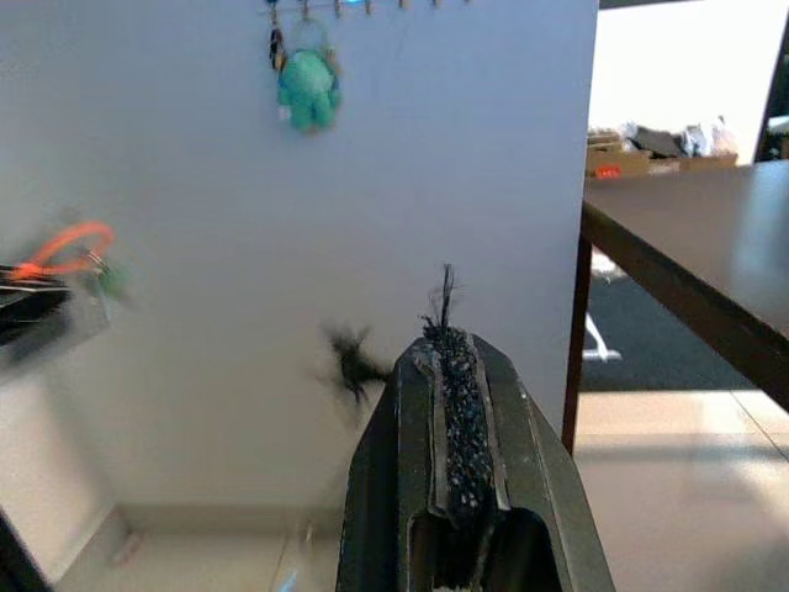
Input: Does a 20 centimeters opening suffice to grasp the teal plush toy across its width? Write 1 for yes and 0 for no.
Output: 1
